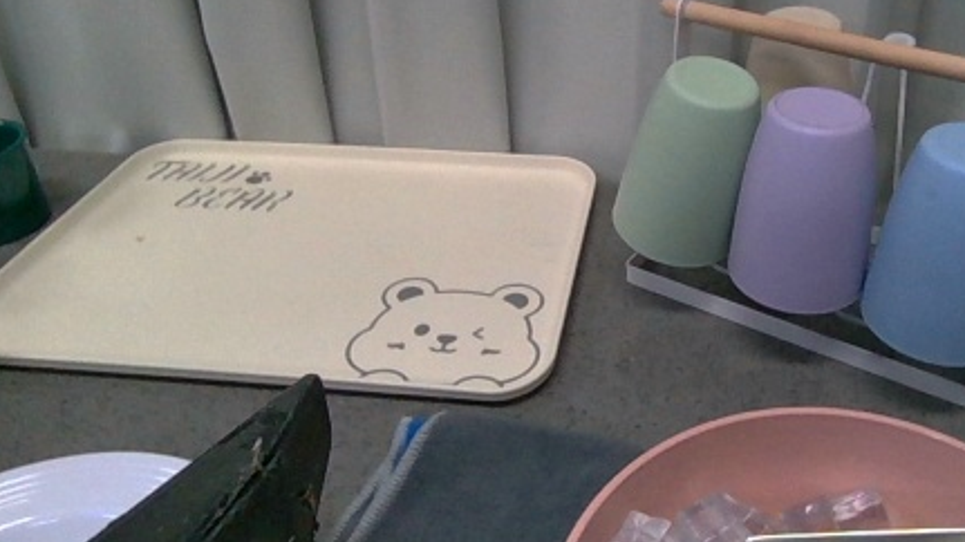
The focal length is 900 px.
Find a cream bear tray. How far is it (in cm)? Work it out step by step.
Location: (370, 267)
Edge pixels: (26, 248), (571, 282)
Apparent size = √((571 − 26)² + (282 − 248)²) = 546 px
True size ≈ 38.9 cm
Distance = focal length × true size / apparent size = 900 × 38.9 / 546 = 64.1 cm
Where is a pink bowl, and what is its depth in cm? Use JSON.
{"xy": [773, 458], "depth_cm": 36.0}
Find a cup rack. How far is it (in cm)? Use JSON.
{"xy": [838, 334], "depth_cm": 52.1}
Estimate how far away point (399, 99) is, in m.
0.707
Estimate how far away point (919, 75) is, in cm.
54.0
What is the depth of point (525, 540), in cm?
40.6
